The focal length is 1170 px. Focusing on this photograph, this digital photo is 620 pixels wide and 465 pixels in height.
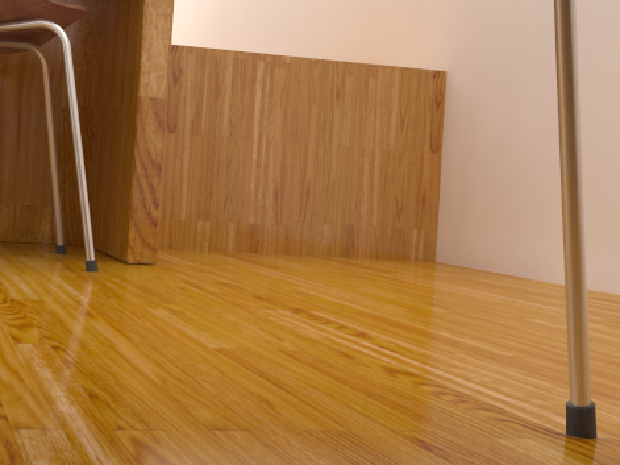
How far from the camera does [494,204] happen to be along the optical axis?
2323 mm

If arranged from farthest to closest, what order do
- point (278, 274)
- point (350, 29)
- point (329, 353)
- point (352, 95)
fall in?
point (350, 29), point (352, 95), point (278, 274), point (329, 353)

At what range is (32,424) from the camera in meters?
0.62

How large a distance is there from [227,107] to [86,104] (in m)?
0.30

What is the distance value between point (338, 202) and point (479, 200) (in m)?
0.30

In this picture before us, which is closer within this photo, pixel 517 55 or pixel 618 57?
pixel 618 57

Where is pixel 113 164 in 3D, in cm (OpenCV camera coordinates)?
(-34, -12, 203)

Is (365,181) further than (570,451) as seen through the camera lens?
Yes

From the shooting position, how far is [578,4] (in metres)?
2.06

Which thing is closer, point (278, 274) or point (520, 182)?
point (278, 274)

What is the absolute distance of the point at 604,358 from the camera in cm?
107

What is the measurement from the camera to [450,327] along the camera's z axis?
4.09ft

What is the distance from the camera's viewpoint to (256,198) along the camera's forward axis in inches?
95.5

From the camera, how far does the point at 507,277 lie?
2184mm

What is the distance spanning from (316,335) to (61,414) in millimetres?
468

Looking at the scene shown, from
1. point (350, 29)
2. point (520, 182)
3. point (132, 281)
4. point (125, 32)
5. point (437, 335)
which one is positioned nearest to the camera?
point (437, 335)

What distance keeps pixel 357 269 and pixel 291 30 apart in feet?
5.47

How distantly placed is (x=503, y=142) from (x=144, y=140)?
0.78 meters

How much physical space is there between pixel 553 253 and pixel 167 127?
804 mm

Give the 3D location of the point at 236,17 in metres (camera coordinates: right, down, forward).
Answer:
(-0.27, -0.79, 4.27)

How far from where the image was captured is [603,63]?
77.8 inches

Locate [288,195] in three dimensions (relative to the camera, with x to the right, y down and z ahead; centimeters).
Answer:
(-4, -8, 245)

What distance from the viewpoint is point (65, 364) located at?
0.83m
